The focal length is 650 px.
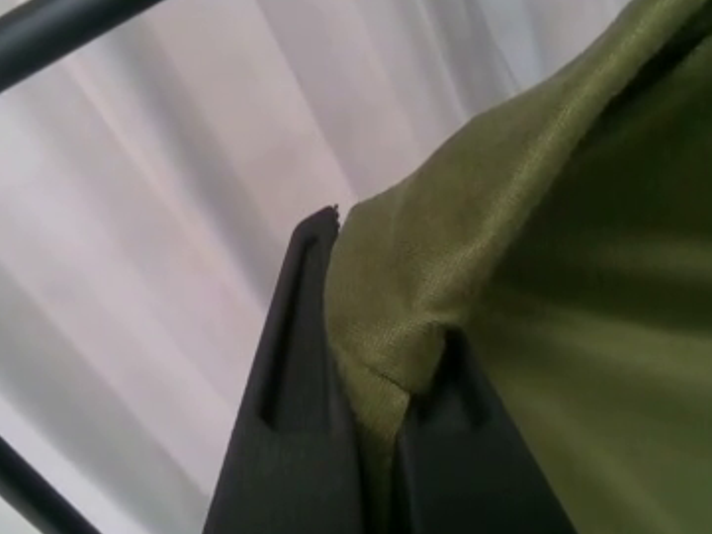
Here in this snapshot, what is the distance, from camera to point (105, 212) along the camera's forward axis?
0.993 m

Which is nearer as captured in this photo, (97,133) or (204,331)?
(97,133)

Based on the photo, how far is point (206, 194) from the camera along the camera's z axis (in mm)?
997

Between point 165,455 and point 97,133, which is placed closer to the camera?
point 97,133

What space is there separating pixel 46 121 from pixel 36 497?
2.274 feet

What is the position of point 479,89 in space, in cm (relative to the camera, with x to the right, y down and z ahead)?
(20.3, -29.9, 109.8)

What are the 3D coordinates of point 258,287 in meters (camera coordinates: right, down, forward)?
(-0.168, 0.035, 1.064)

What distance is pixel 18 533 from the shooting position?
3.982 feet

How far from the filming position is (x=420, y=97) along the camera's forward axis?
1082mm

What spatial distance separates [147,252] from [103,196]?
122mm

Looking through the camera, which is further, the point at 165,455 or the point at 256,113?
the point at 165,455

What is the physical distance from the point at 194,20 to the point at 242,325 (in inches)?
21.32

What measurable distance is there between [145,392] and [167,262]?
28.9cm

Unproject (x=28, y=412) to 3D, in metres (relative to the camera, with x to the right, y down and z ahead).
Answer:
(-0.537, 0.239, 1.001)

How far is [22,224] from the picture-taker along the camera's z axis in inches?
37.49

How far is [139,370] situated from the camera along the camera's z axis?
116.5 centimetres

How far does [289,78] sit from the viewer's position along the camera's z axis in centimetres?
100.1

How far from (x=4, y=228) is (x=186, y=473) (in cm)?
63.9

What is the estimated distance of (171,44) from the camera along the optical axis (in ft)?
2.987

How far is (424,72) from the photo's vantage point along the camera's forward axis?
1064 mm

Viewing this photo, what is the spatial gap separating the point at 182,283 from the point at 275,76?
391 millimetres
